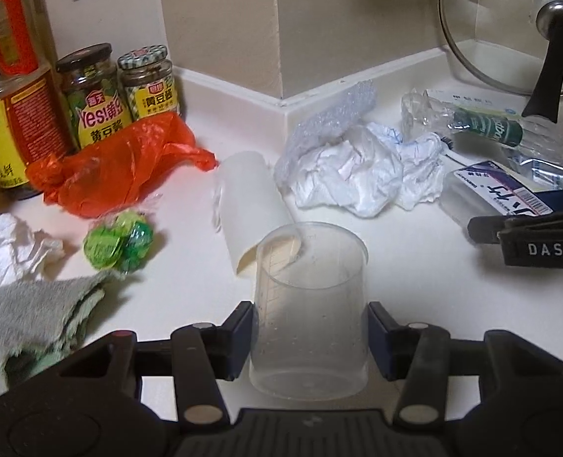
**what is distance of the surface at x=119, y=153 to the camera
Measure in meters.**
Somewhere near 0.289 m.

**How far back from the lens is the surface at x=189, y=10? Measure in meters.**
The camera is 0.347 m from the surface at x=189, y=10.

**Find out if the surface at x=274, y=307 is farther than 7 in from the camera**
nope

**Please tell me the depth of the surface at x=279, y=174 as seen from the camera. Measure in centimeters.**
It's 28.3 cm away.

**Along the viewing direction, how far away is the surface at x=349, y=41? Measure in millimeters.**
Its depth is about 328 mm.

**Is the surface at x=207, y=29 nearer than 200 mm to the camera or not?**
nope

